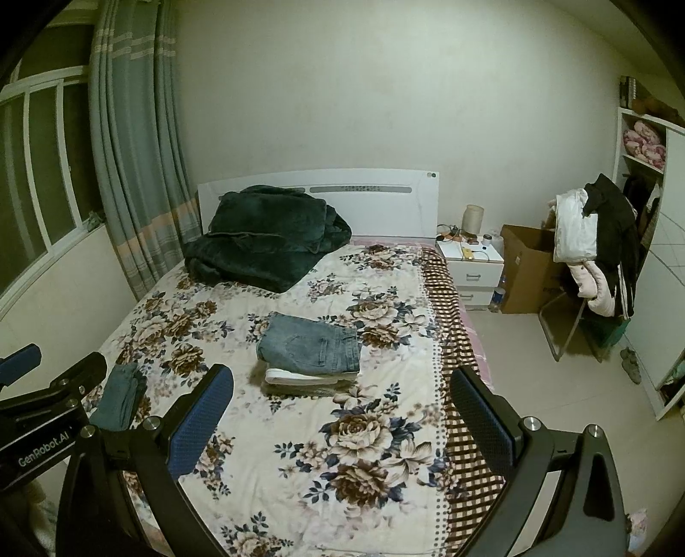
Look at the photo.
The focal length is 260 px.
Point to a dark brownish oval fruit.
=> can't see any dark brownish oval fruit
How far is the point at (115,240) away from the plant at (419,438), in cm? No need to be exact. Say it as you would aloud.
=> no plant in this image
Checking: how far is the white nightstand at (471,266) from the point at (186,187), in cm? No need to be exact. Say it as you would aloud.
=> two hundred sixteen centimetres
